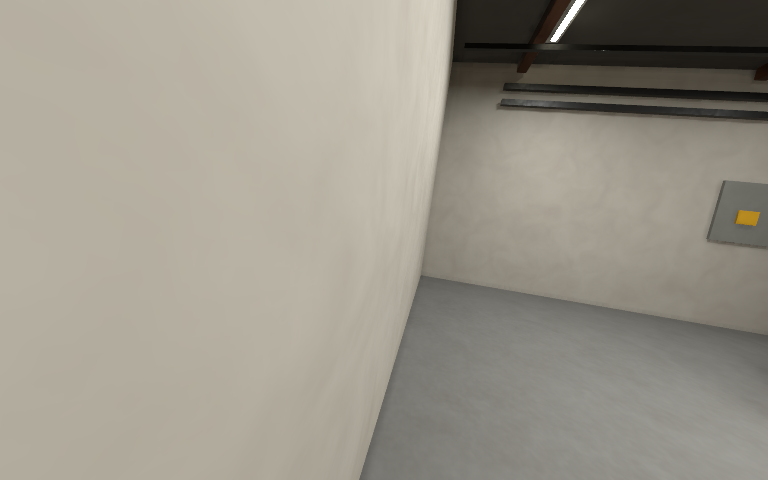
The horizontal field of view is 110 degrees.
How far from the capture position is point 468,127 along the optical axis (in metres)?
4.233

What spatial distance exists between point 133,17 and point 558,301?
4.944 meters

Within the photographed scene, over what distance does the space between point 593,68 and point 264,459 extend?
538.0cm

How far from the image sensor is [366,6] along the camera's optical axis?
430 millimetres

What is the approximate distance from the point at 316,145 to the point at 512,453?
170.6 cm

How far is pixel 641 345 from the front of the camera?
9.374ft

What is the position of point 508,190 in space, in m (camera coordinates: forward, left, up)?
(4.216, -1.934, 0.769)

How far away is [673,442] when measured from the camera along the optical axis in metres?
1.551

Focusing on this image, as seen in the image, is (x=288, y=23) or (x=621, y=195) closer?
(x=288, y=23)

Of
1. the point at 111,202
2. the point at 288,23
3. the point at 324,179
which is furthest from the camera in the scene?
the point at 324,179

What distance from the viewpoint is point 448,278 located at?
4.551 metres

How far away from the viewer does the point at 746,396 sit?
6.988ft

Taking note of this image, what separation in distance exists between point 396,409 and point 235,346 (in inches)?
61.66

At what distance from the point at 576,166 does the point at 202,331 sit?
4.949 m

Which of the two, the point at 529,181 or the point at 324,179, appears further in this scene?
the point at 529,181

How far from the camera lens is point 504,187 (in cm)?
422.3

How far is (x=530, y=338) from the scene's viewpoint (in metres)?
2.686

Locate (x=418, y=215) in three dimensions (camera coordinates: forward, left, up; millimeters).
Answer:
(2142, -272, 193)

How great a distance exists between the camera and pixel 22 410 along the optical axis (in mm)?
116

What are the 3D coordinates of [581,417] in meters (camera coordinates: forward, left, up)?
(1.660, -1.208, -1.086)

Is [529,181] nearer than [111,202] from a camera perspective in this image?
No

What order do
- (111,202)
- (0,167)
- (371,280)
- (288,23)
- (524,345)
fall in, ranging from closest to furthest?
(0,167)
(111,202)
(288,23)
(371,280)
(524,345)

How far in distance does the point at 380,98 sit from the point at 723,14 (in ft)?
14.549
